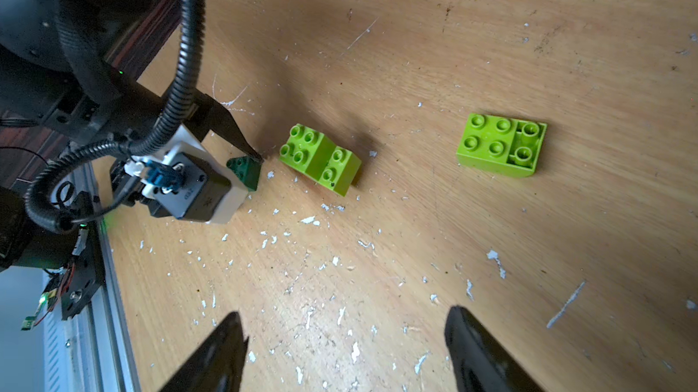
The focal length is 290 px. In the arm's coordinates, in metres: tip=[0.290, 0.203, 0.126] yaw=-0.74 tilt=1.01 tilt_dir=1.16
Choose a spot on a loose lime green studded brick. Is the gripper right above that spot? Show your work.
Loose lime green studded brick: pixel (500, 149)
Going straight down, the gripper lands at: (423, 322)
Offset right in the picture ≈ 0.067 m
Offset up in the picture ≈ 0.095 m
Picture right, in the arm's axes = (cos(yaw), sin(yaw)) = (cos(-0.74), sin(-0.74)) = (0.738, -0.674)
Picture up, in the arm's axes = (-sin(yaw), cos(yaw)) = (0.674, 0.738)
Move = offset right * picture right + offset up * picture up = 0.067 * (0.738, -0.674) + 0.095 * (0.674, 0.738) = (0.113, 0.025) m
Target = tip + move = (0.290, 0.203) + (0.113, 0.025) = (0.403, 0.228) m
Distance to move = sqrt(0.113^2 + 0.025^2) = 0.116 m
Lined up (within 0.02 m)? 0.116 >= 0.02, so no
